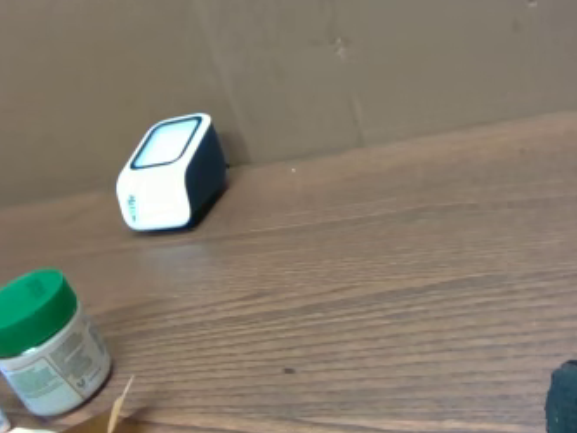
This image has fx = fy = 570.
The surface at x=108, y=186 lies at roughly 80.0 cm from the camera.
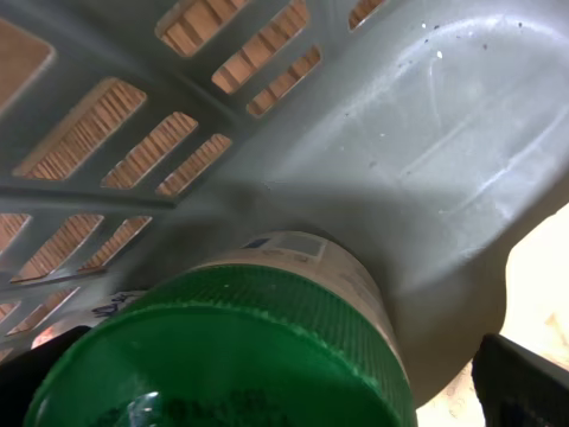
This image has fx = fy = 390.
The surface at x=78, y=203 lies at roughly 9.0 cm from the camera.
